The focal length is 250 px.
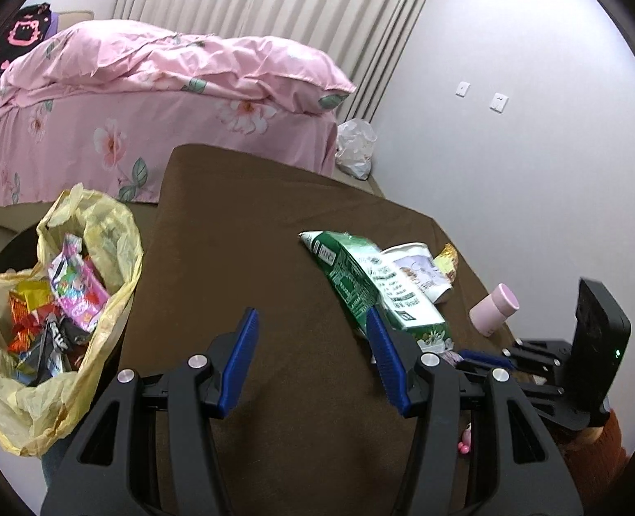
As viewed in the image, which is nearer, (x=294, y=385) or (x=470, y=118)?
(x=294, y=385)

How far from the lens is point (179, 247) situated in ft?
0.616

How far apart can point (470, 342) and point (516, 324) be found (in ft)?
2.049

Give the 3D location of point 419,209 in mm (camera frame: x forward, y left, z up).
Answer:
(1302, -564, 267)

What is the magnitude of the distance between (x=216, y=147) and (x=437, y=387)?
1.322 feet

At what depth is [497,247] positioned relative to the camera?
789mm

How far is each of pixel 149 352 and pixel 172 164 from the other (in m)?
0.250

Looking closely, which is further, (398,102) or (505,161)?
(398,102)

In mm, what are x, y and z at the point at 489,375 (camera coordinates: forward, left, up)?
(64, -59, -40)

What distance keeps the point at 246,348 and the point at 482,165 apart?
116.7 centimetres

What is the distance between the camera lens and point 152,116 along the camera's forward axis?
0.356 m

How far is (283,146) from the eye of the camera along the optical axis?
1.470 feet

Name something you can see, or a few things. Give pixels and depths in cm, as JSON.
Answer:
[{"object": "yellow trash bag", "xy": [108, 252], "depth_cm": 17.8}]

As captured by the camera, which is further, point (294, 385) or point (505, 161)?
point (505, 161)

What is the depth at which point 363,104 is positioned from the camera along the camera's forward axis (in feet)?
6.327

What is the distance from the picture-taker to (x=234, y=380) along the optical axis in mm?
75

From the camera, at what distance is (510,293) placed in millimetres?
288

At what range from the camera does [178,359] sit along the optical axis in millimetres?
129
